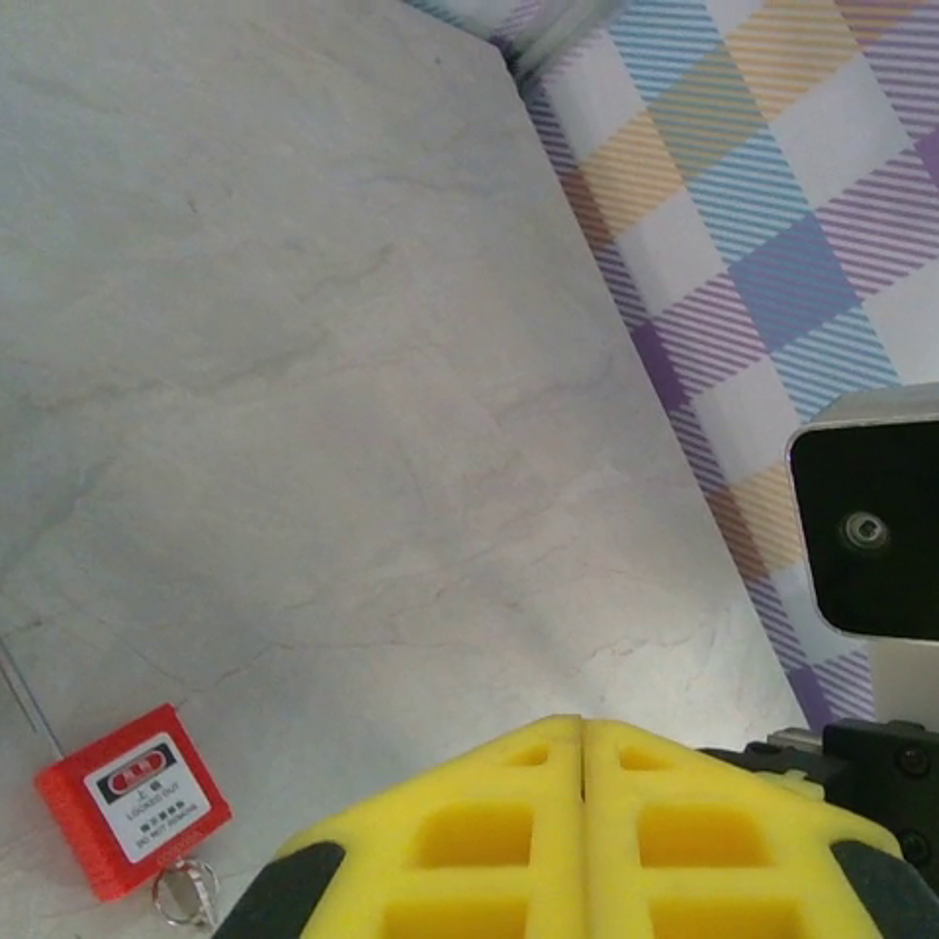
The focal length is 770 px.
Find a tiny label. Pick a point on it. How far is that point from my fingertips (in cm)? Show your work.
Where the fingertips would meet: pixel (586, 762), depth ≈ 9.3 cm
Tiny label: pixel (149, 797), depth ≈ 24.0 cm
Forward = object depth − fingertip depth = 24.0 − 9.3 = 14.7 cm
Right of the fingertips ≈ -13.7 cm
Down from the fingertips ≈ 6.8 cm
Distance = √(forward² + right² + down²) = √(14.7² + (-13.7)² + 6.8²) = 21.2 cm
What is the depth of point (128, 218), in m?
0.345
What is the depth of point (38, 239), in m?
0.310
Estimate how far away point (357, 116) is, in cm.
50.3
